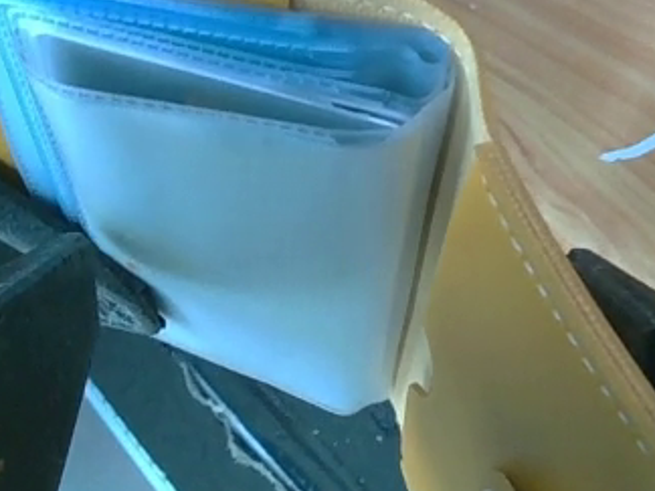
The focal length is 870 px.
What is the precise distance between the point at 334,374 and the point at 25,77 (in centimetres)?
8.0

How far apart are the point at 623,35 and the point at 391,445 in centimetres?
16.0

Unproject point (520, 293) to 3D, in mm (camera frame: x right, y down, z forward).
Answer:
(21, 5, 97)

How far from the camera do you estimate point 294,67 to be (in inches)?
4.37

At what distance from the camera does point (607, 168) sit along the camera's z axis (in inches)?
9.62

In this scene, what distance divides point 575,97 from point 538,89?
12 mm

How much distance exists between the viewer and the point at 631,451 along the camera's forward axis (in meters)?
0.081

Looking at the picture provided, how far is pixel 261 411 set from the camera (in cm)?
35.5

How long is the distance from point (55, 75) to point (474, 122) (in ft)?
0.196

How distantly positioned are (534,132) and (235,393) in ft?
0.563

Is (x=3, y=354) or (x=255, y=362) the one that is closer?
(x=3, y=354)

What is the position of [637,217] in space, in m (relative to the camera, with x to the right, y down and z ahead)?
(0.087, -0.008, 0.240)

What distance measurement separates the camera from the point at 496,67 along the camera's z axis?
266 millimetres

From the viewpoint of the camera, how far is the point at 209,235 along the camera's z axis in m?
0.142

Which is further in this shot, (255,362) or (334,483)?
(334,483)

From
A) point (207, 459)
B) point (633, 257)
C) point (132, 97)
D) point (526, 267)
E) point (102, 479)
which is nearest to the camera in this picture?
point (526, 267)

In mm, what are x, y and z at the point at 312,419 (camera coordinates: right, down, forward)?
(-5, 65, 337)

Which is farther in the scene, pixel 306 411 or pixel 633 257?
pixel 306 411

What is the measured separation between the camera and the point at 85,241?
0.465 feet

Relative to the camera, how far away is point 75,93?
122mm

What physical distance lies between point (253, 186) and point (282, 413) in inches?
9.16

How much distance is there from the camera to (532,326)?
96 mm

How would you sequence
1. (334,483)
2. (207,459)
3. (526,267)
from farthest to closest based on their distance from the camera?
1. (207,459)
2. (334,483)
3. (526,267)
